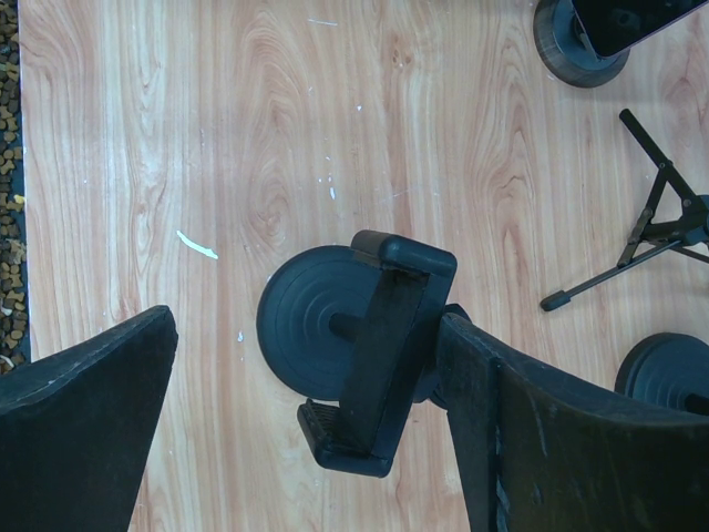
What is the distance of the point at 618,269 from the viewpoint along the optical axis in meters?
0.382

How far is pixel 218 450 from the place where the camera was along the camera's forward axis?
32.8 centimetres

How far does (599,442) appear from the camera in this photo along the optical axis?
6.3cm

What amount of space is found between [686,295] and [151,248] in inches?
17.99

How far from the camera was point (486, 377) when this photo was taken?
0.103 meters

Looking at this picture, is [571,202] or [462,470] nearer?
[462,470]

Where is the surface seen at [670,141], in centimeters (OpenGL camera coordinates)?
(28.6, 11.3, -44.7)

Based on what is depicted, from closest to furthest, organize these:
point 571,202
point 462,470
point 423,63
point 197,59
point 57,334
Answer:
point 462,470 < point 57,334 < point 197,59 < point 423,63 < point 571,202

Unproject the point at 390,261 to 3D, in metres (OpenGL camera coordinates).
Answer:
(0.011, 0.002, -0.145)

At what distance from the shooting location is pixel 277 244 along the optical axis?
0.345 meters

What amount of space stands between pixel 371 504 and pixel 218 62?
0.346 meters

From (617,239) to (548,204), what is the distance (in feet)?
0.242

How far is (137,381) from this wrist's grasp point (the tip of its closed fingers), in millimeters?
52

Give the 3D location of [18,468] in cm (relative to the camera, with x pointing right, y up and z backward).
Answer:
(-5.2, -3.2, -7.0)

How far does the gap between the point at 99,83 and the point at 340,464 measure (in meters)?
0.307

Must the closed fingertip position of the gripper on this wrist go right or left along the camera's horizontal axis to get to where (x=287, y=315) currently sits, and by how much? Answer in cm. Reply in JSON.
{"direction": "left", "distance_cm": 3.1}

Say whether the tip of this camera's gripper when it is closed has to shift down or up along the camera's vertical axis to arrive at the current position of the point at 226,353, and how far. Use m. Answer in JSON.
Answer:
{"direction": "down", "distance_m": 0.045}

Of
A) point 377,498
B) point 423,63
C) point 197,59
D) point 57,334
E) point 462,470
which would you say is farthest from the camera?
point 423,63

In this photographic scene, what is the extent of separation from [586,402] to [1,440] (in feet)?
0.294

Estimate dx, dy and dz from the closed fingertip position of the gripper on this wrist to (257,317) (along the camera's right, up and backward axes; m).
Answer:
(-0.053, -0.019, -0.186)

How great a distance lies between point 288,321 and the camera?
1.087 feet

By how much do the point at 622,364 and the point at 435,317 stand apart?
348mm

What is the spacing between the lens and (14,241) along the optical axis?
312 millimetres

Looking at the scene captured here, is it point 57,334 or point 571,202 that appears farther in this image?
point 571,202

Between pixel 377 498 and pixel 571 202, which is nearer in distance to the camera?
pixel 377 498

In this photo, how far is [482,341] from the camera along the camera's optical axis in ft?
0.372

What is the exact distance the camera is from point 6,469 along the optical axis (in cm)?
6.8
